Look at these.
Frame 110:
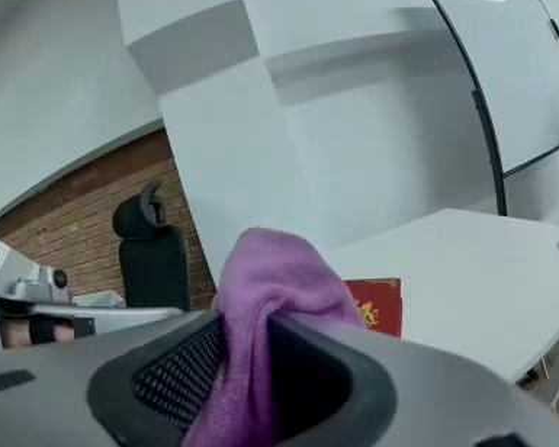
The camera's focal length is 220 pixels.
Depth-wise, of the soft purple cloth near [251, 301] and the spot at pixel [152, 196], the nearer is the soft purple cloth near [251, 301].
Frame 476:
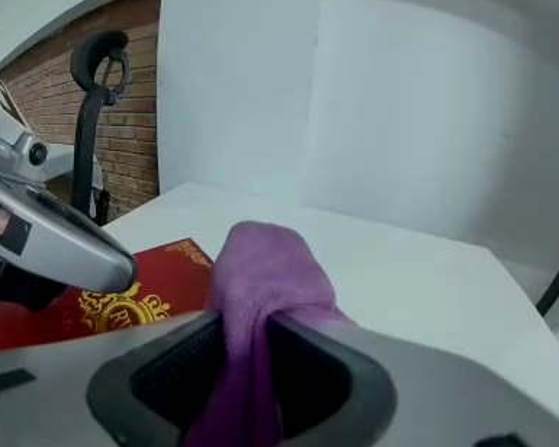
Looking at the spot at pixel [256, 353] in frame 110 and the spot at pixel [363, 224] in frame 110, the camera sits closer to the spot at pixel [256, 353] in frame 110.
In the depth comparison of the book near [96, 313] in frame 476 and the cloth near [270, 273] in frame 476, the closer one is the cloth.
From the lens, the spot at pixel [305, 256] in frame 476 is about 13 cm away.
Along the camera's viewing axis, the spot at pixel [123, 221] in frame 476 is 34 cm out.
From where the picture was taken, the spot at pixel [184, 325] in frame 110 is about 9 cm away.
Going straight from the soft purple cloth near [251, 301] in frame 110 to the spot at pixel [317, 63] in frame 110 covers 99 cm.
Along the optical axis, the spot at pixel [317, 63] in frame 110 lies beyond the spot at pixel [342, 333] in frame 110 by 70 cm.
